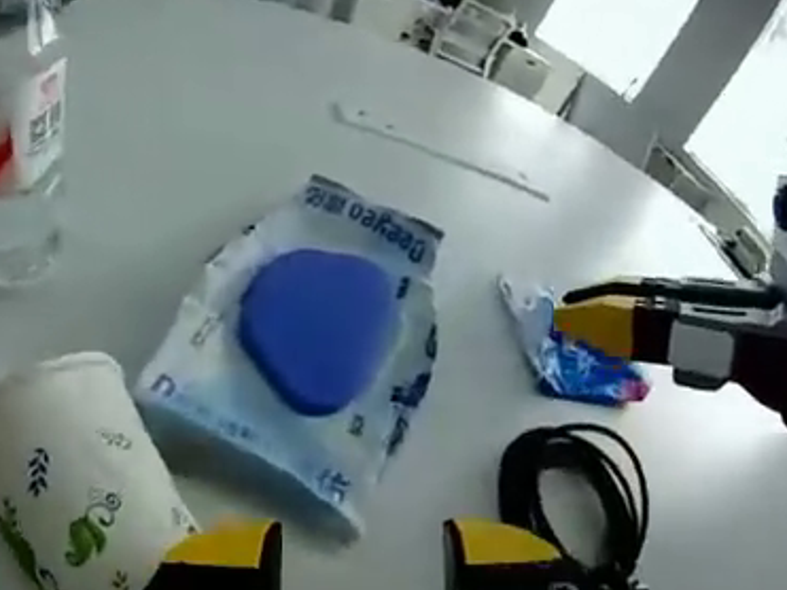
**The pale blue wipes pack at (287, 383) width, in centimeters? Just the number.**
12.4

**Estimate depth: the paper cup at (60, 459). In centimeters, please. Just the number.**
8.9

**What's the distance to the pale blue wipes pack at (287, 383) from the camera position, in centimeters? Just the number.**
19.2

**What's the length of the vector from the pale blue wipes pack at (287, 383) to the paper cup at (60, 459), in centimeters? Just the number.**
11.1

